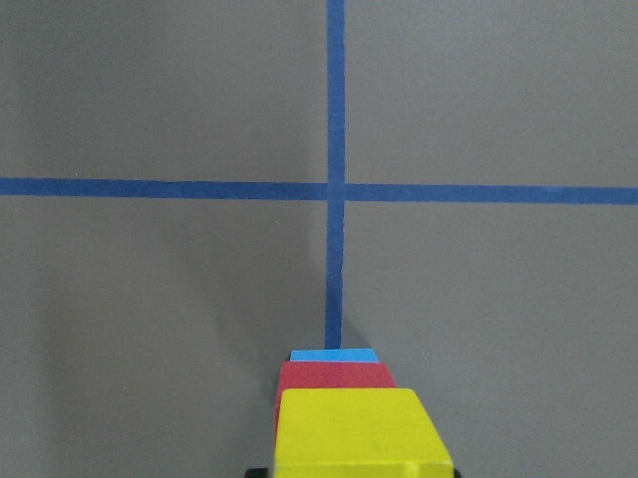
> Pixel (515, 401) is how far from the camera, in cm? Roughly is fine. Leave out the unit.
28
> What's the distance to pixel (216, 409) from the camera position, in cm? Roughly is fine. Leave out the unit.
28
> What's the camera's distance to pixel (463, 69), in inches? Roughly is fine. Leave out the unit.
10
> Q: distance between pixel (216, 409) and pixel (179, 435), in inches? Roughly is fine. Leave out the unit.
1
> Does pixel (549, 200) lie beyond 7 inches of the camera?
yes
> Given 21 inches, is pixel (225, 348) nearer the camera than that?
yes
